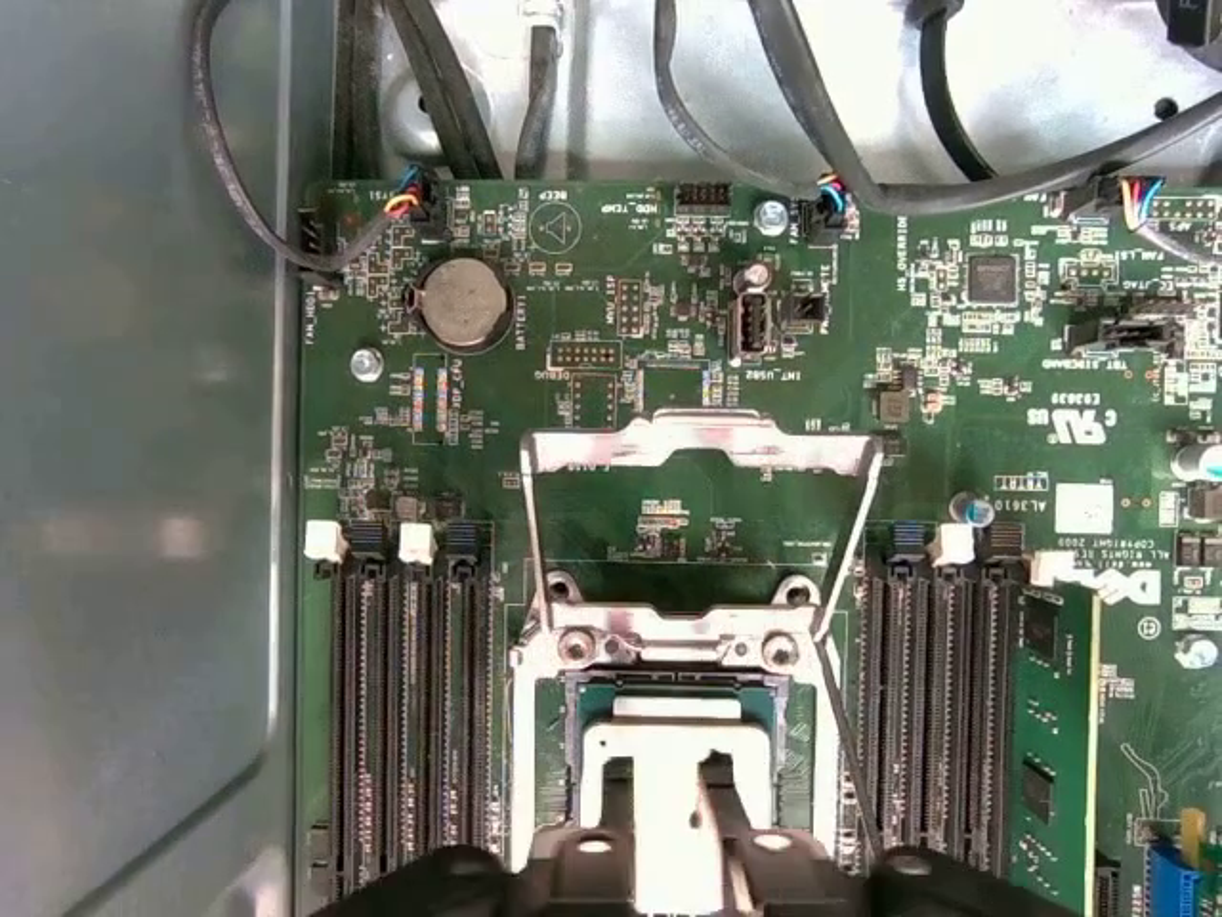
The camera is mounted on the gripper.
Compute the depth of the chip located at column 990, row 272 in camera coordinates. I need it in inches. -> ~7in
